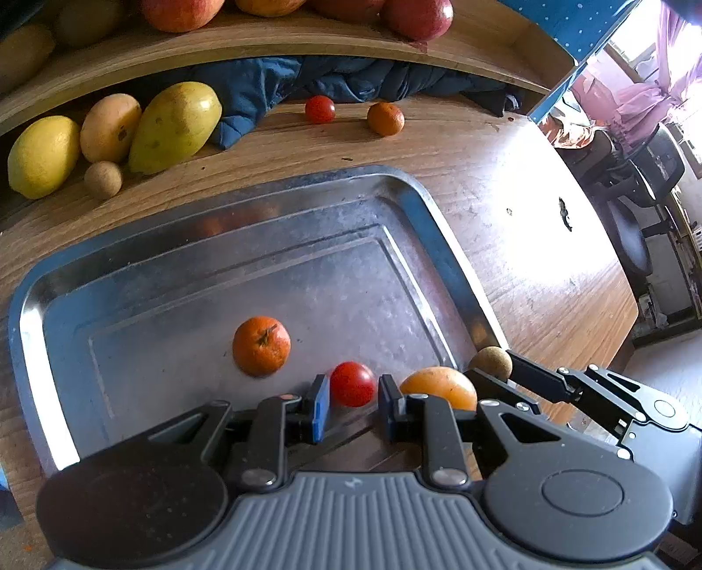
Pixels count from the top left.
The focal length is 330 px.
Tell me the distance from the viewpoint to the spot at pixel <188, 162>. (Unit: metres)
around 0.191 m
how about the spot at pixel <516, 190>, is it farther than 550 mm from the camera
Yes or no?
no
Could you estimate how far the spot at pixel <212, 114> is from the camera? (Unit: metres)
around 0.170 m
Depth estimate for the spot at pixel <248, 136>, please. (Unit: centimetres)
around 21.4 cm
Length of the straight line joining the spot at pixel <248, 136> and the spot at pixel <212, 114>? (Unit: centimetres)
around 4.6 cm
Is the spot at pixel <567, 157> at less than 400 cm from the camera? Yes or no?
yes
